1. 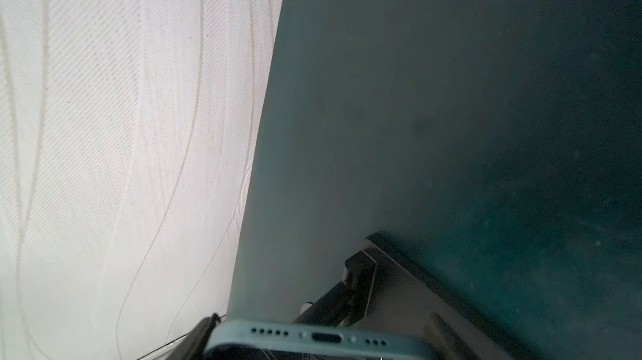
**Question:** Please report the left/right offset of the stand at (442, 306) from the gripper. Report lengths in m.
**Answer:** right 0.063 m

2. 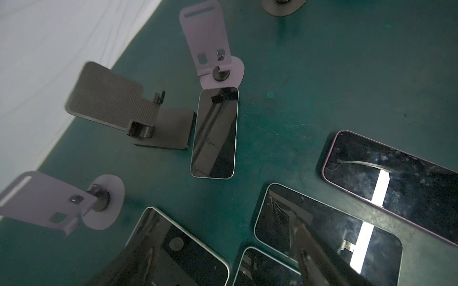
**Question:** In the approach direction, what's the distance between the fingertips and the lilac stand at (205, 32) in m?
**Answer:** approximately 0.195 m

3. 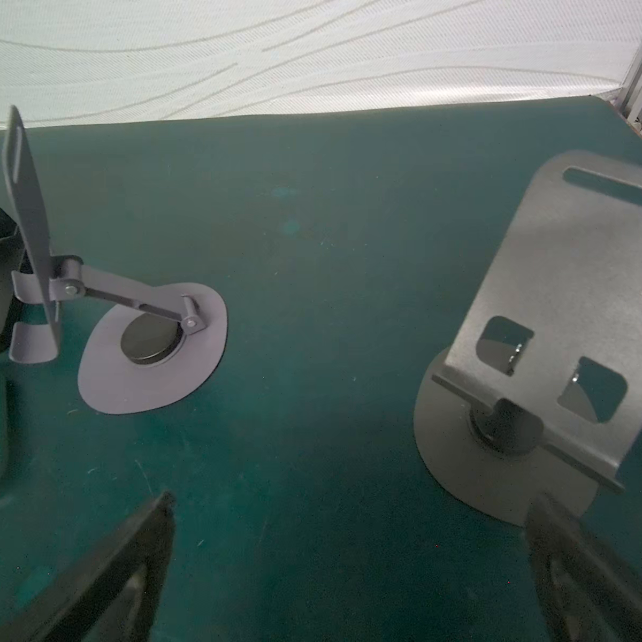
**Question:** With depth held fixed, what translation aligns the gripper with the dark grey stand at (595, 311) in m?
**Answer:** right 0.075 m and up 0.039 m

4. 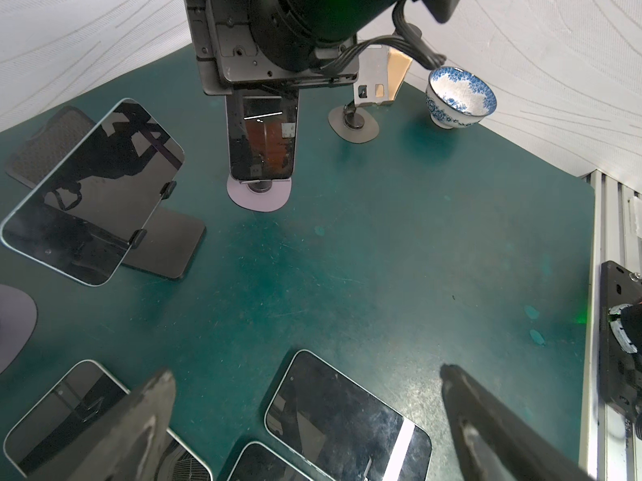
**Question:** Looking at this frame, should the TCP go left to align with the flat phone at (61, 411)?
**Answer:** yes

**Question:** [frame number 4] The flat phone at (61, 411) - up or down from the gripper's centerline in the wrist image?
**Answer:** down

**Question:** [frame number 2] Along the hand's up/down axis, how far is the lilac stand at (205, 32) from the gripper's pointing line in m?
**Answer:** up 0.110 m

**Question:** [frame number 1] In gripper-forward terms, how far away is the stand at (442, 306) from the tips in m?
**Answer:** approximately 0.032 m

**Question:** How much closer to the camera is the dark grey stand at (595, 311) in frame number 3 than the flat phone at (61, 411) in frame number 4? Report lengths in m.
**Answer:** 0.110 m

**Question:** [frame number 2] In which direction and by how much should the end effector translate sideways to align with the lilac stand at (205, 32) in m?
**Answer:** left 0.025 m

